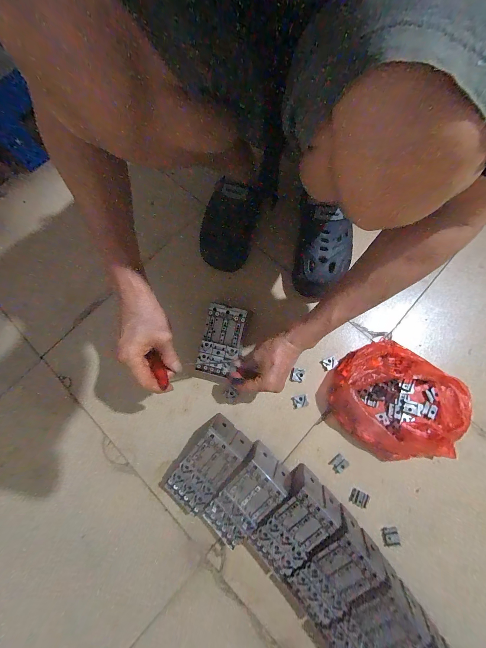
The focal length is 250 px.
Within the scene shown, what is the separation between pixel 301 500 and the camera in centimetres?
39.3

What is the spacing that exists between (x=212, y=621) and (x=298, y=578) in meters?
0.161

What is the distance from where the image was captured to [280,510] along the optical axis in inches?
15.66

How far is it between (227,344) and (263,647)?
0.477 meters

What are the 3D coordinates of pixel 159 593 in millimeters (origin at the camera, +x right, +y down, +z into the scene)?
(-140, 450, 420)

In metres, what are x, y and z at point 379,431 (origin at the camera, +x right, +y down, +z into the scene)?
(0.224, 0.177, 0.414)

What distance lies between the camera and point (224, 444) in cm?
41.9

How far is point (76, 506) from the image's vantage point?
1.547 feet

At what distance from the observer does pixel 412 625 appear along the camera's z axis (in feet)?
1.152

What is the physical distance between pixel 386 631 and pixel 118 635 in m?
0.409

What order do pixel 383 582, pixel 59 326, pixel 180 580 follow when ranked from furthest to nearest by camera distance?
pixel 59 326 → pixel 180 580 → pixel 383 582

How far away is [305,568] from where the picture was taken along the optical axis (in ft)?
1.263

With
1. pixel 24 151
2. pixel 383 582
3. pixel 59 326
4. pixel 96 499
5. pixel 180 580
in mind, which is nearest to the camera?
pixel 383 582

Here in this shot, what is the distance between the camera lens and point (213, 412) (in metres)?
0.488

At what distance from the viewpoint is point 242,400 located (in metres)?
0.490

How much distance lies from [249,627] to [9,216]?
96.4 cm

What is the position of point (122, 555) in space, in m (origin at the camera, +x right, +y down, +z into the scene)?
(-0.213, 0.408, 0.443)

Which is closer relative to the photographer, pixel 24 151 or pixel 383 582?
pixel 383 582

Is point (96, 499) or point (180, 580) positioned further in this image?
point (96, 499)

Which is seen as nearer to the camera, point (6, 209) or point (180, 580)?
point (180, 580)

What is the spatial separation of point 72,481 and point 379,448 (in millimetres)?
570

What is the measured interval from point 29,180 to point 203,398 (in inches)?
27.83

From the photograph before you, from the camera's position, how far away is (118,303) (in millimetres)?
558
